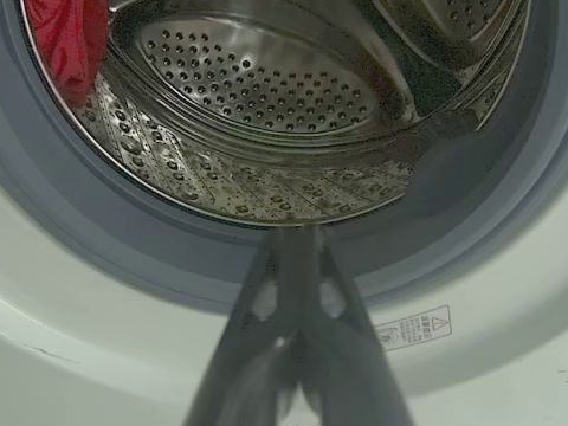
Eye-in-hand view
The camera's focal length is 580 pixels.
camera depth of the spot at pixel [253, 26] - 69.2 centimeters
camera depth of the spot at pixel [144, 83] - 73.1 centimeters
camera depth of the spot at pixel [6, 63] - 34.7 centimeters
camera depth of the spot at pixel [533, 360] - 37.1 centimeters
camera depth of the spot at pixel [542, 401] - 39.3 centimeters
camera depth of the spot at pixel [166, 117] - 73.4 centimeters
